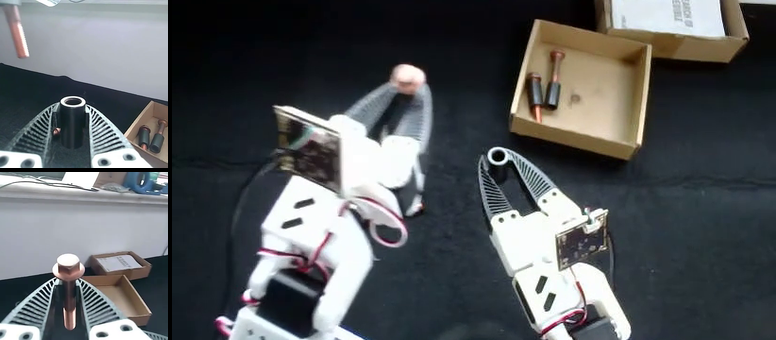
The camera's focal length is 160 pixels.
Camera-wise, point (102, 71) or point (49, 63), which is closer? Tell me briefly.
Point (102, 71), I think.
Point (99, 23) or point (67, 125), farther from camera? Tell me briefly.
The more distant is point (99, 23).
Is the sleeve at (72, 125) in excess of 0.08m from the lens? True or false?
true
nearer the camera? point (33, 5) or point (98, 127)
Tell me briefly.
Going with point (98, 127).
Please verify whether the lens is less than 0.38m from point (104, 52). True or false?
false
